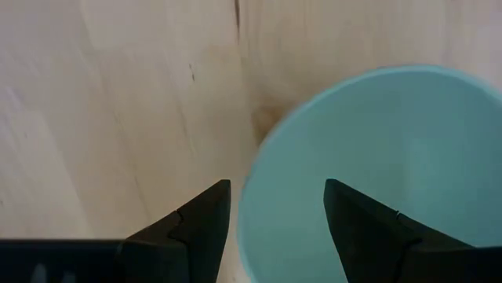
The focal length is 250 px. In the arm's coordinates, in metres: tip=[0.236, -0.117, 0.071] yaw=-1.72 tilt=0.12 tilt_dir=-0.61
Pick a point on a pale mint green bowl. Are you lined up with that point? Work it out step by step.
Pale mint green bowl: pixel (396, 133)
Where the gripper would land: (261, 144)
Offset right in the image ≈ 0.087 m
Offset up in the image ≈ 0.011 m
Image right, in the arm's axes = (cos(yaw), sin(yaw)) = (cos(-1.72), sin(-1.72)) = (-0.149, -0.989)
Image up, in the arm's axes = (-sin(yaw), cos(yaw)) = (0.989, -0.149)
Move = offset right × image right + offset up × image up = 0.087 × (-0.149, -0.989) + 0.011 × (0.989, -0.149) = (-0.002, -0.088) m
New position = tip + move = (0.236, -0.117) + (-0.002, -0.088) = (0.234, -0.205) m
Distance to move = √((-0.002)² + (-0.088)²) = 0.088 m
Lined up (within 0.02 m)? 0.088 ≥ 0.02, so no
